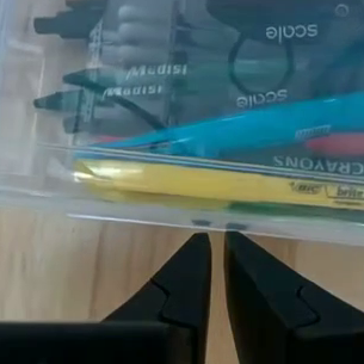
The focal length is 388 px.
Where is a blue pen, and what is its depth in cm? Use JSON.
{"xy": [323, 116], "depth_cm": 13.6}
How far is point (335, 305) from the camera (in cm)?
6.4
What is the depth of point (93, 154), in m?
0.134
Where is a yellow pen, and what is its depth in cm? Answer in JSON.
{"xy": [277, 186], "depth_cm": 13.6}
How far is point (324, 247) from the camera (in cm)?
15.0
